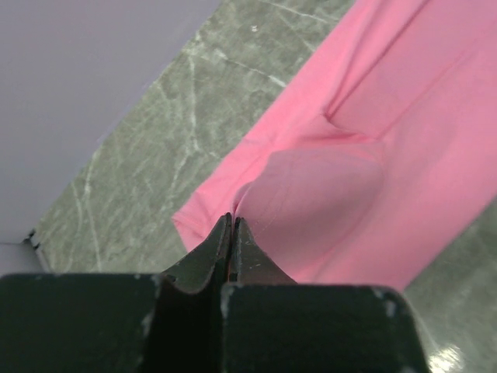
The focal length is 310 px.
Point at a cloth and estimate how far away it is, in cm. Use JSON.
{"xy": [385, 101], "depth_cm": 34.0}
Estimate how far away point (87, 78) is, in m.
0.434
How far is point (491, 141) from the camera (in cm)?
29.3
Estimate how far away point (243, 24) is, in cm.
45.0
